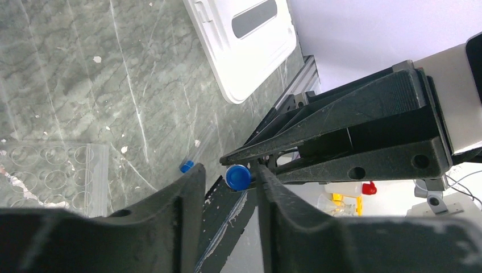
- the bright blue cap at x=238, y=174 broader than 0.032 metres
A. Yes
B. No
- B. No
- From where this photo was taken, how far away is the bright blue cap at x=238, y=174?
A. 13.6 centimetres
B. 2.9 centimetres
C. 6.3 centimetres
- A. 13.6 centimetres
